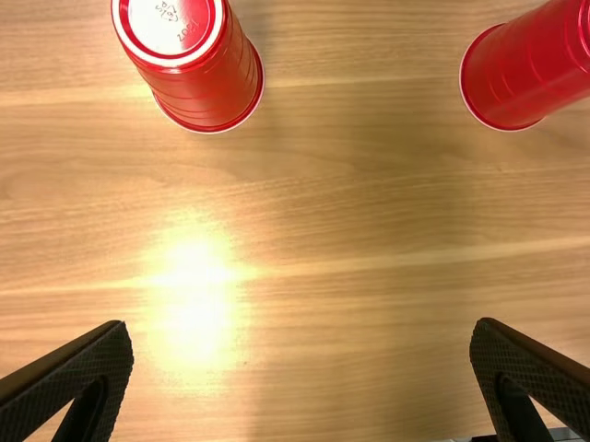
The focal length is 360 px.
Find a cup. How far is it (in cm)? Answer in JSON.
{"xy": [189, 48], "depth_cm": 19.6}
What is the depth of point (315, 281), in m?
0.33
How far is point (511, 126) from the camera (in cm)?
32.0
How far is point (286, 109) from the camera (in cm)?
31.2
